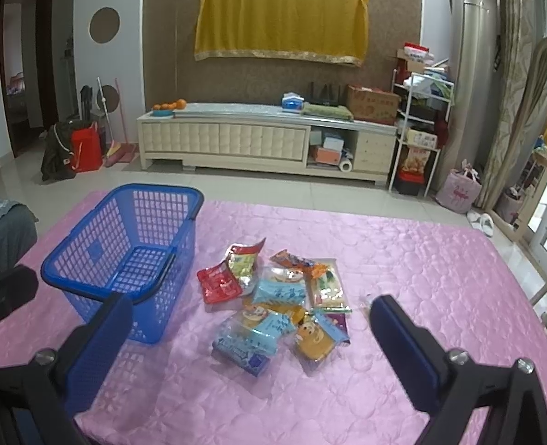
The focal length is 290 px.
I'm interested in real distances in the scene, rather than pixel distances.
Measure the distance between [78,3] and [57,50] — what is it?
1294mm

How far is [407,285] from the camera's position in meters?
0.468

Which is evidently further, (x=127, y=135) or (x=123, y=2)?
(x=127, y=135)

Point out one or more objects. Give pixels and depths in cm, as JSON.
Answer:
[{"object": "snacks", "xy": [278, 307], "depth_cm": 39.2}]

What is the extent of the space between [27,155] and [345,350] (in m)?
3.129

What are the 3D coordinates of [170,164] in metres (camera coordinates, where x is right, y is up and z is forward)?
(-0.711, 0.403, 1.839)

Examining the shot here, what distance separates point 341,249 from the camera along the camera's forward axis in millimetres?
547

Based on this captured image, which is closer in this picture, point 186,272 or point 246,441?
point 246,441

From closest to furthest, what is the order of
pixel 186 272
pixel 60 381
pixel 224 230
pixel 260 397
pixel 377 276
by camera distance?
pixel 60 381, pixel 260 397, pixel 186 272, pixel 377 276, pixel 224 230

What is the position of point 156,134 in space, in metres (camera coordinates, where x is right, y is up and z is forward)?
(-0.740, 0.562, 1.626)

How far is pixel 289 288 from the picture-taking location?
40.5cm

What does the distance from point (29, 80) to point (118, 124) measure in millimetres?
2117

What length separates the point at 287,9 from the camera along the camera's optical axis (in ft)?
4.613

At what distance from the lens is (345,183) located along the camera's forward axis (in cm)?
178.2

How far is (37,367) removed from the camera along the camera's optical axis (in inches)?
1.98

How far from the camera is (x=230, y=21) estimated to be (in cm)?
145.6

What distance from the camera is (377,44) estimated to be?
1.555 meters

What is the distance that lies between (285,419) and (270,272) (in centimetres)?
22.9
